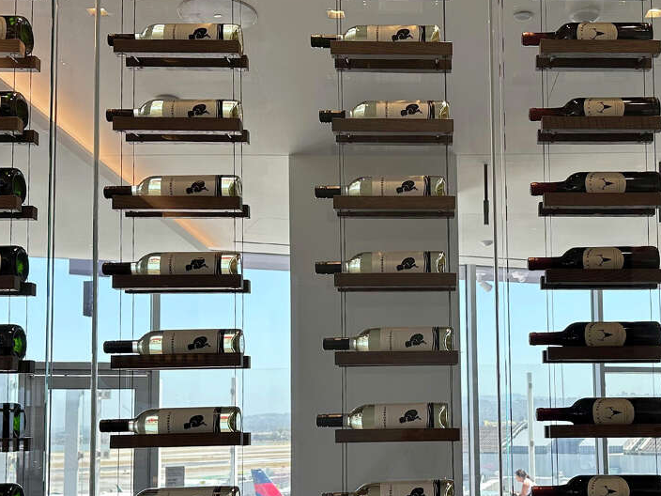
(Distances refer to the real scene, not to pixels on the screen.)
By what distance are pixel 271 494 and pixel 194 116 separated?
789 millimetres

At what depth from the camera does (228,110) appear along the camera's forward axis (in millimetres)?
1998

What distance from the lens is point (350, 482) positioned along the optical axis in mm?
1948

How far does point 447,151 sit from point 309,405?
602mm

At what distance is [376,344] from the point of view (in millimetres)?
1891

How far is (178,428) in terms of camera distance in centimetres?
187

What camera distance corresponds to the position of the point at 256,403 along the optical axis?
2.01 metres

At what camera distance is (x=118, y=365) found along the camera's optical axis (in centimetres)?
194

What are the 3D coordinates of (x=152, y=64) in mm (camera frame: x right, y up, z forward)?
(-370, 383, 2049)

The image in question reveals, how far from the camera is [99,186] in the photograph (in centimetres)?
194

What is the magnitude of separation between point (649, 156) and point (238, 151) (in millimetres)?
858

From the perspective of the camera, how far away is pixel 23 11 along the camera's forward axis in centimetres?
225

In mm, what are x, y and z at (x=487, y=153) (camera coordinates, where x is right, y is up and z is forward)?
(333, 200, 2035)

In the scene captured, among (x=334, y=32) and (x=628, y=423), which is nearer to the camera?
(x=628, y=423)

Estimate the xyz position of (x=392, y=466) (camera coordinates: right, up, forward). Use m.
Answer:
(0.13, -0.44, 1.94)

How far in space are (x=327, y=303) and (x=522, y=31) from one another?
2.70ft

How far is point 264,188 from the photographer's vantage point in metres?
2.04

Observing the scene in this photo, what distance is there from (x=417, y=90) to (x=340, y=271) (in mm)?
424

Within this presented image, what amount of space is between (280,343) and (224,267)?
0.72 feet

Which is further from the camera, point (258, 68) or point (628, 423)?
point (258, 68)
